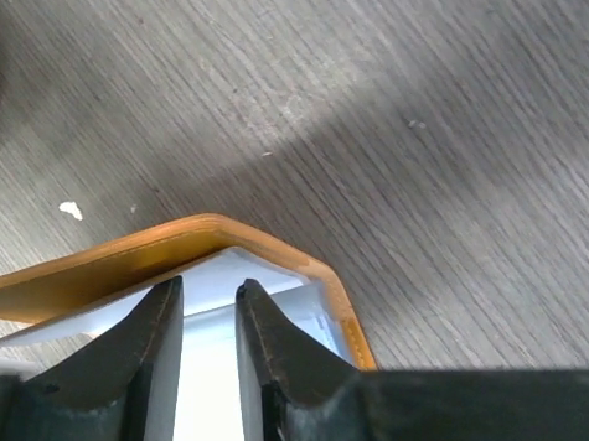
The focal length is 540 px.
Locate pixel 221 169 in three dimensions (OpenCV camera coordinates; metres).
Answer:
(-0.026, -0.018, 0.184)

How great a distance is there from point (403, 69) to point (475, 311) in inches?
3.16

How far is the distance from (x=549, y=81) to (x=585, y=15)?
1.8 centimetres

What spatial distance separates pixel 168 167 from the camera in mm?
187

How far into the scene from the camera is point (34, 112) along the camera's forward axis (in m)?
0.191

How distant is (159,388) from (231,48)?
4.50 inches

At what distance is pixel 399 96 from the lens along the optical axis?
0.167 m

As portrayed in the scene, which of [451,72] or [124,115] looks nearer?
[451,72]

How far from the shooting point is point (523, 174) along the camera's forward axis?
0.167 m

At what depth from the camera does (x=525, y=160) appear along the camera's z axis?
0.166 m

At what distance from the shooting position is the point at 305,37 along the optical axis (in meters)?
0.167

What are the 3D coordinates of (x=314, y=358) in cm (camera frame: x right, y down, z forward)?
(0.3, 2.3, 8.9)

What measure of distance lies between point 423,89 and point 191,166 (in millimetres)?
79

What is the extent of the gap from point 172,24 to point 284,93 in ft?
0.143

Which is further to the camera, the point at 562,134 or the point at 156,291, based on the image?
the point at 562,134

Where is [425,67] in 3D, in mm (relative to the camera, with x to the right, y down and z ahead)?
(37, -45, 163)

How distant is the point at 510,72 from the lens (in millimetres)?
160

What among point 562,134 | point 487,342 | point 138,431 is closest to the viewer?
point 138,431

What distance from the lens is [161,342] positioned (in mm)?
99

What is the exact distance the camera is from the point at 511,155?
16.6cm

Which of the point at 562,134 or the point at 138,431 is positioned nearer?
the point at 138,431

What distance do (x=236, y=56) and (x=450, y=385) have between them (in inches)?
6.04

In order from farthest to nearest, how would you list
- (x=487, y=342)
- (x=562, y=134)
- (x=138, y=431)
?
(x=487, y=342), (x=562, y=134), (x=138, y=431)
